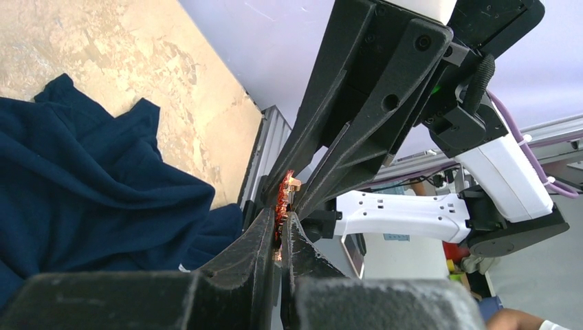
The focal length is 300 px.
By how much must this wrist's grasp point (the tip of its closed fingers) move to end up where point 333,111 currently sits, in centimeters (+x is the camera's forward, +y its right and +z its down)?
(3.5, 3.1, -5.8)

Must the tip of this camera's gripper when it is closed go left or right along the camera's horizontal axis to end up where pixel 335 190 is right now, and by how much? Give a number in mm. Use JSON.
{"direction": "right", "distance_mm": 31}

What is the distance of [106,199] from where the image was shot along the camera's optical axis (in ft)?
0.847

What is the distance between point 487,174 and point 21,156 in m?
0.441

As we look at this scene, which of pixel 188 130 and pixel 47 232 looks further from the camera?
pixel 188 130

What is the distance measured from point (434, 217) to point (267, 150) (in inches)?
13.51

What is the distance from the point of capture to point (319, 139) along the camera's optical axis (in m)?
0.185

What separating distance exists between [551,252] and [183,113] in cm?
279.9

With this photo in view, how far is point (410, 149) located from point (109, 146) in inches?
26.19

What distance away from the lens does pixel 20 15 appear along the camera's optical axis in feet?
0.919

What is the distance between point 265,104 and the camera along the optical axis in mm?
703

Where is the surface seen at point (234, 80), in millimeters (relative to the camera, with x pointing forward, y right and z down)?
(586, -121, -170)

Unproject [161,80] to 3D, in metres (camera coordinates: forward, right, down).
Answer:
(0.417, -0.190, -0.121)

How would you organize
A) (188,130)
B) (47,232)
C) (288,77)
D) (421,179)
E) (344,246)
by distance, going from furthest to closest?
(344,246), (421,179), (288,77), (188,130), (47,232)

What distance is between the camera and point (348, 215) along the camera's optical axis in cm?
43.6

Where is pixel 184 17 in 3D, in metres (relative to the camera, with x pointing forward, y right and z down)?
(0.496, -0.187, -0.250)

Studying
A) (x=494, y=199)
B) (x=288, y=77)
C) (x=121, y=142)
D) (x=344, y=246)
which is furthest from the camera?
(x=344, y=246)

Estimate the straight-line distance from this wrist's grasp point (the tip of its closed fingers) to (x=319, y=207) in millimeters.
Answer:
300

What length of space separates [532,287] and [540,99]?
2.239m

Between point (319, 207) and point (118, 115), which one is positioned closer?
point (118, 115)

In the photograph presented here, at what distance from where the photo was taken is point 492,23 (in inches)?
8.40

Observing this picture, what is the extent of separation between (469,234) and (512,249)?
0.059 meters

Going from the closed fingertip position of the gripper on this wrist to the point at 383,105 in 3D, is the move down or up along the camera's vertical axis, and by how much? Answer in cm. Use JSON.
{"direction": "up", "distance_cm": 5.6}

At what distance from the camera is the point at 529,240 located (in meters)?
0.391

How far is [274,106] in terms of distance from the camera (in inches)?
27.75

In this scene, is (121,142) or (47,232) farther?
(121,142)

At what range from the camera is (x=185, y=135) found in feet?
1.414
